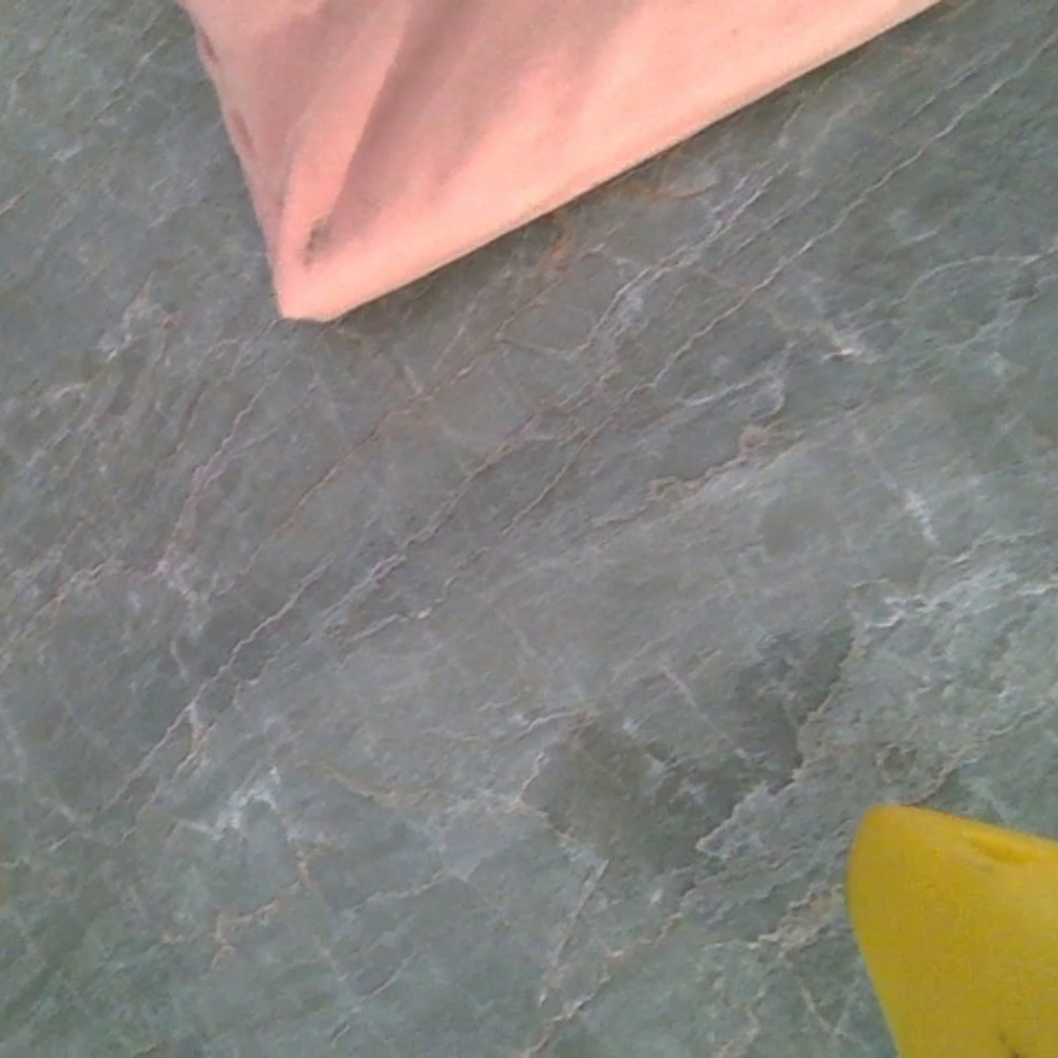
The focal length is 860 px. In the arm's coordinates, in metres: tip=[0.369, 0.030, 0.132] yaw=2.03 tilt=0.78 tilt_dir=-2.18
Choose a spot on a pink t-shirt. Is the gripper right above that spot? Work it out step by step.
Pink t-shirt: pixel (514, 109)
Going straight down, the gripper lands at: (634, 772)
Gap right in the picture: about -0.011 m
Gap up in the picture: about 0.149 m
Picture right, in the arm's axes = (cos(yaw), sin(yaw)) = (cos(2.03), sin(2.03)) = (-0.443, 0.896)
Picture up, in the arm's axes = (-sin(yaw), cos(yaw)) = (-0.896, -0.443)
Move = gap right * picture right + gap up * picture up = -0.011 * (-0.443, 0.896) + 0.149 * (-0.896, -0.443) = (-0.129, -0.076) m
Goal = tip + move = (0.369, 0.030) + (-0.129, -0.076) = (0.240, -0.046) m
Distance to move = sqrt((-0.129)^2 + (-0.076)^2) = 0.150 m
Lined up (within 0.02 m)? 0.150 >= 0.02, so no
